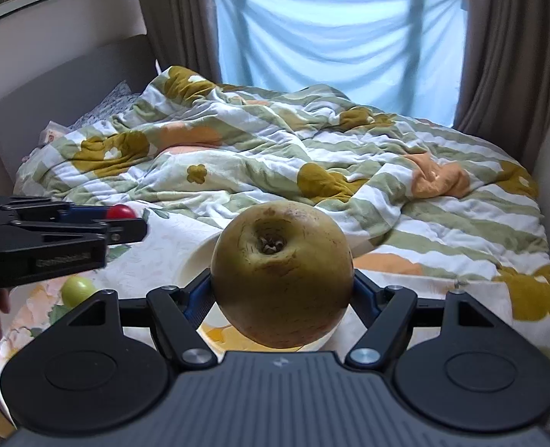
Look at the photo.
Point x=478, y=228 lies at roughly 0.61 metres from the camera.
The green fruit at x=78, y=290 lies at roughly 0.29 metres from the camera.
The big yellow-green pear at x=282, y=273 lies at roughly 0.10 metres from the camera.
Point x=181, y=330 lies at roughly 0.07 metres from the camera.
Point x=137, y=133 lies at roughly 0.94 metres from the camera.
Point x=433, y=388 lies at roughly 0.04 metres from the camera.
